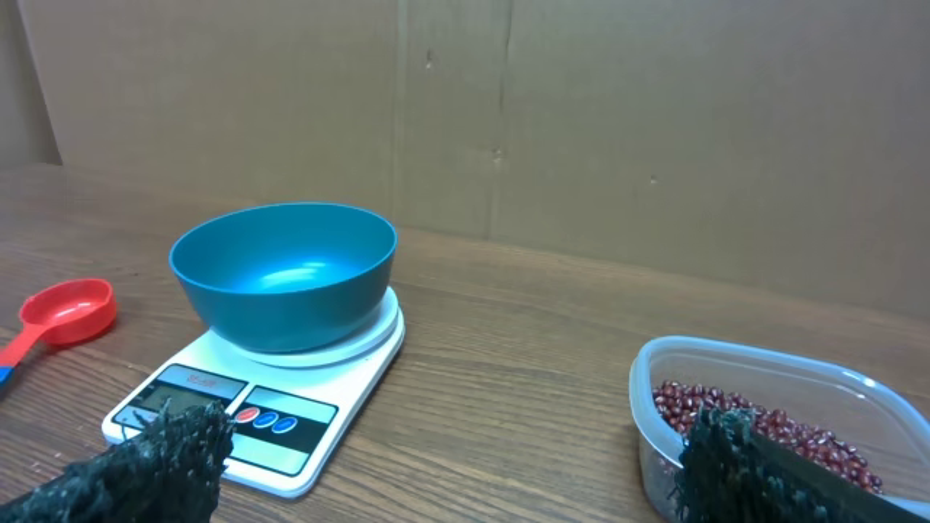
Please report the left/right offset of the blue bowl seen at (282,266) from the gripper. [inches] No need to be exact. I'd say 7 in left.
Please report the left/right offset of the white scale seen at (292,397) from the gripper. [inches] No need to be exact. I'd say 5 in left.
Compute the distance along the gripper's forward axis from the finger tips to the blue bowl. [inches] No need to be exact. Roughly 13 in.
